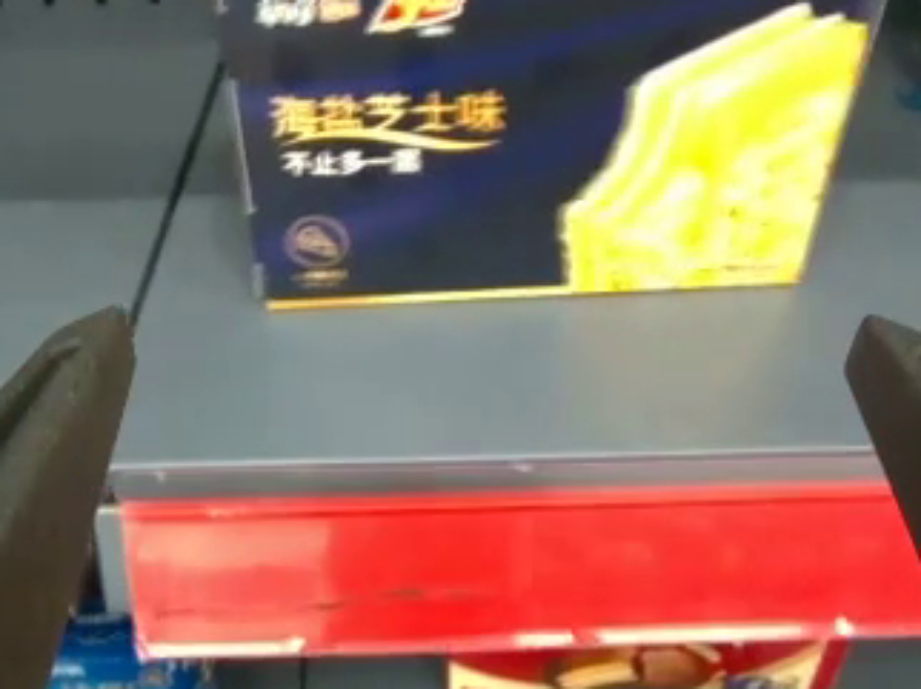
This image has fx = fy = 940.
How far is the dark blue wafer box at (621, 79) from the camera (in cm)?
24.4
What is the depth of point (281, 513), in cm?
23.0
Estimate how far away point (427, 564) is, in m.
0.234
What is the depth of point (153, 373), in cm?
26.3
